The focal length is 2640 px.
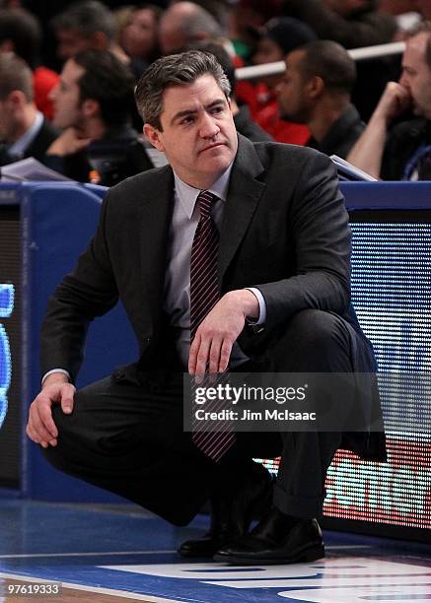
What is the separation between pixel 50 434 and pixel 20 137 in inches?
325

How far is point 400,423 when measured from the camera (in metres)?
7.73

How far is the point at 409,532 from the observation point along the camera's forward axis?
7717 millimetres

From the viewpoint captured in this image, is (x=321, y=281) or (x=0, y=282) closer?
(x=321, y=281)

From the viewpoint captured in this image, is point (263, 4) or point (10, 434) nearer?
point (10, 434)

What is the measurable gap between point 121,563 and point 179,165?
43.5 inches

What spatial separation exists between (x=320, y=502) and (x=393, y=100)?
5305 mm

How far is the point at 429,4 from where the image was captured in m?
13.5

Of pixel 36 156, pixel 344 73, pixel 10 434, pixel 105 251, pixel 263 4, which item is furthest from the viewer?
pixel 263 4

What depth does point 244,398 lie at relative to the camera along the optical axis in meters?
7.19

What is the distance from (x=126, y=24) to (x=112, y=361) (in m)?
9.75

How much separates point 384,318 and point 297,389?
3.29 ft

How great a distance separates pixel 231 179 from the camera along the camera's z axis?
285 inches

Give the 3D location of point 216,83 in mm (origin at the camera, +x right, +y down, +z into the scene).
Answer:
(3, -596, 7208)

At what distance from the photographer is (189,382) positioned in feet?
23.9

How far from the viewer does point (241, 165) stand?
7263 mm

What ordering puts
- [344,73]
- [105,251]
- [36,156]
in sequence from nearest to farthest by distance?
[105,251], [344,73], [36,156]

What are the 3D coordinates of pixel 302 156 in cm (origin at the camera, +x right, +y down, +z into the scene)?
(24, -40, 725)

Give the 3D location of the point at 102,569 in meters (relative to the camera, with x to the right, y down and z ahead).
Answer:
(-0.30, 0.71, 6.96)

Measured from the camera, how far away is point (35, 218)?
9.50 m

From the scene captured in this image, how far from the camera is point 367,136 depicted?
37.8 ft

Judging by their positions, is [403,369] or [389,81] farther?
[389,81]

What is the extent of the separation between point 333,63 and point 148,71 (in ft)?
17.7
